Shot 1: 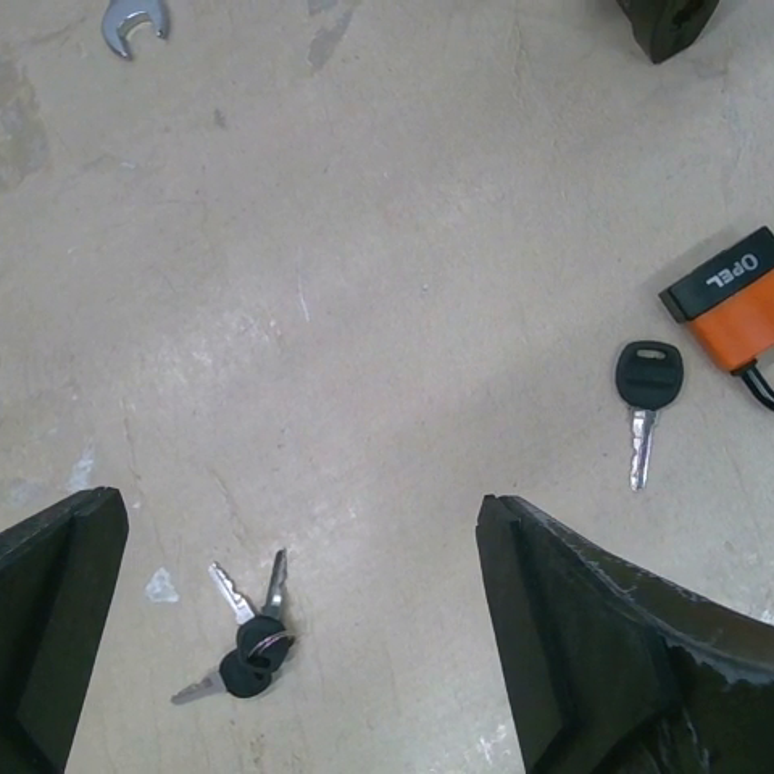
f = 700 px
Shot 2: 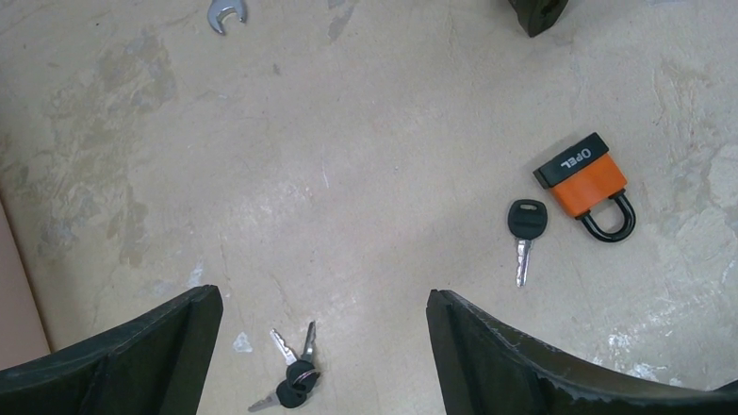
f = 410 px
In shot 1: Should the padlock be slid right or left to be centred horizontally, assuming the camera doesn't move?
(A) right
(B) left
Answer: (B)
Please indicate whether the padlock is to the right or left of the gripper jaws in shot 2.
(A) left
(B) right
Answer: (B)
